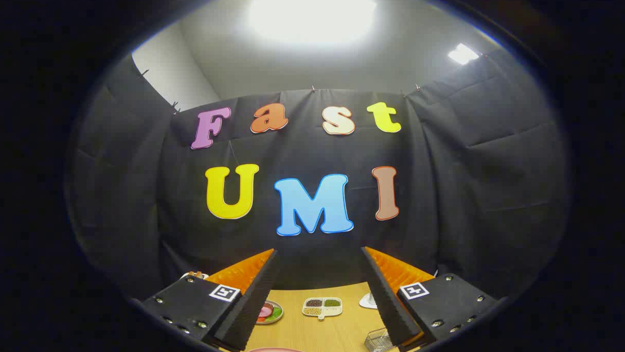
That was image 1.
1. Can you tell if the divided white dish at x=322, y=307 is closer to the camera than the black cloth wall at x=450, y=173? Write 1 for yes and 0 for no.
1
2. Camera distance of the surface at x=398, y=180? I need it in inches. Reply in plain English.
Looking through the camera, the surface at x=398, y=180 is about 29.2 inches away.
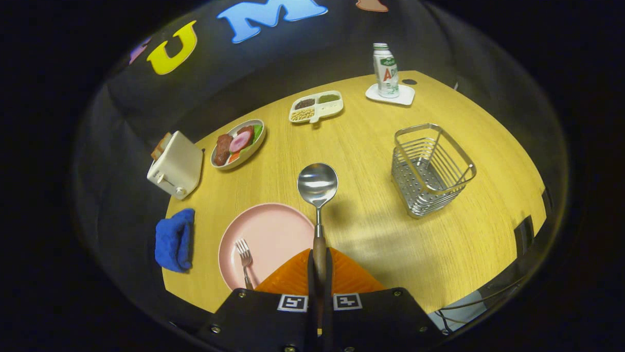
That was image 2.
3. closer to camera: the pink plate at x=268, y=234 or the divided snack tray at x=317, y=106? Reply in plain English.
Between the pink plate at x=268, y=234 and the divided snack tray at x=317, y=106, the one that comes first in depth is the pink plate.
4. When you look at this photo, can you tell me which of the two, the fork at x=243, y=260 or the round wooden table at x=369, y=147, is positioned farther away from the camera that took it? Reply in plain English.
Of the fork at x=243, y=260 and the round wooden table at x=369, y=147, the one farther from the camera is the round wooden table.
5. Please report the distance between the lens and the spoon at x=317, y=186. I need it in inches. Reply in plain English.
The spoon at x=317, y=186 lies at roughly 6.6 inches from the camera.
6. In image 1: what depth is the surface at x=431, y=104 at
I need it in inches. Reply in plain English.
The surface at x=431, y=104 has a depth from the camera of 28.1 inches.
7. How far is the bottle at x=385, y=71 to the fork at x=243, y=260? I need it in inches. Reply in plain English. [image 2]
A straight line from the bottle at x=385, y=71 to the fork at x=243, y=260 would be 22.4 inches long.
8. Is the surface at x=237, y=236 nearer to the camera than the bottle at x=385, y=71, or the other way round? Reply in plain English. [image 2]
Between the bottle at x=385, y=71 and the surface at x=237, y=236, the one closer to the camera is the surface at x=237, y=236.
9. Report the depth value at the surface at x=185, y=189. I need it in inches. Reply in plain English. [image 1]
Along the camera's viewing axis, the surface at x=185, y=189 is 26.5 inches out.
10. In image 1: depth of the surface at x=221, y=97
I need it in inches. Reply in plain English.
The camera sees the surface at x=221, y=97 at a depth of 48.6 inches.
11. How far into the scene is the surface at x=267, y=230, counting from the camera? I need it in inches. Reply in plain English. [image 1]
The surface at x=267, y=230 has a depth from the camera of 26.6 inches.
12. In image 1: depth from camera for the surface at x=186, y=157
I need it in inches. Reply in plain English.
In camera coordinates, the surface at x=186, y=157 has a depth of 27.4 inches.
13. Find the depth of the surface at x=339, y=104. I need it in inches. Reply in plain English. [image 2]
From the lens, the surface at x=339, y=104 is about 16.5 inches away.
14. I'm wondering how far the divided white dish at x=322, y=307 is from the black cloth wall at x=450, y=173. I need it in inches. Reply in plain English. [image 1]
Measured in 3D, the distance from the black cloth wall at x=450, y=173 to the divided white dish at x=322, y=307 is 36.5 inches.
